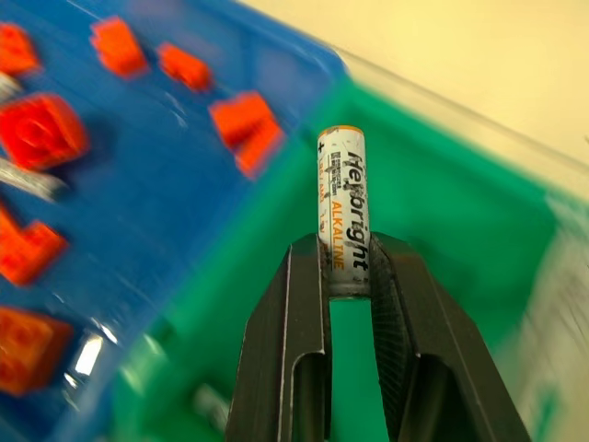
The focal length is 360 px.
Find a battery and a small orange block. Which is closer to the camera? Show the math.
Battery: pixel (344, 223), depth ≈ 9.6 cm
Small orange block: pixel (121, 55), depth ≈ 22.2 cm
Depths: 9.6 < 22.2
Answer: battery
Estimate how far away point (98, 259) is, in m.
0.191
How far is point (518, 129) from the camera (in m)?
0.240
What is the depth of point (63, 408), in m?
0.163
